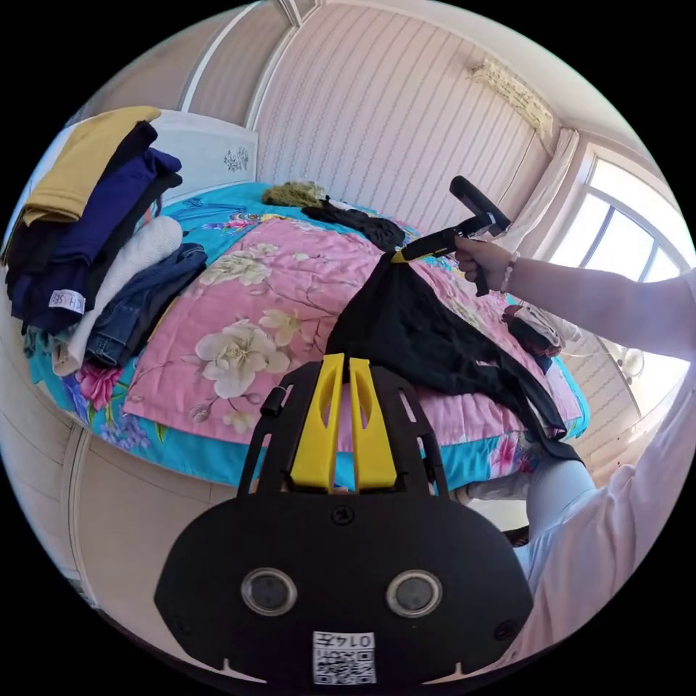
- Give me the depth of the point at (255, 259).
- 51.9 centimeters
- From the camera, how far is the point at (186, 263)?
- 32.4 centimeters
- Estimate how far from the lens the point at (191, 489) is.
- 55.9 centimeters
